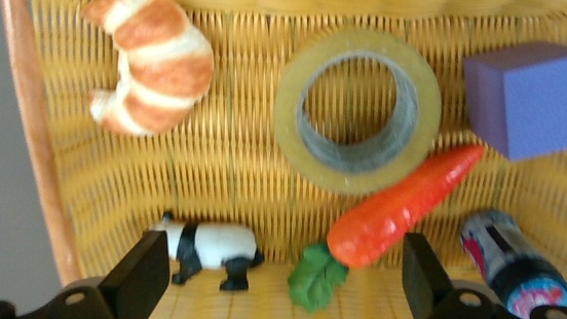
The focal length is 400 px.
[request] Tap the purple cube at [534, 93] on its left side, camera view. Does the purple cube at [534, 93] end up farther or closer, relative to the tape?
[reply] farther
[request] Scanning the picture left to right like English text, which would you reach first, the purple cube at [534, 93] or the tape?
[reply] the tape
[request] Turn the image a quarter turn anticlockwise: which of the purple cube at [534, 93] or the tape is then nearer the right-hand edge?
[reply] the tape
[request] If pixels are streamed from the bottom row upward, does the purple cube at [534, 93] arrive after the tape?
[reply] yes
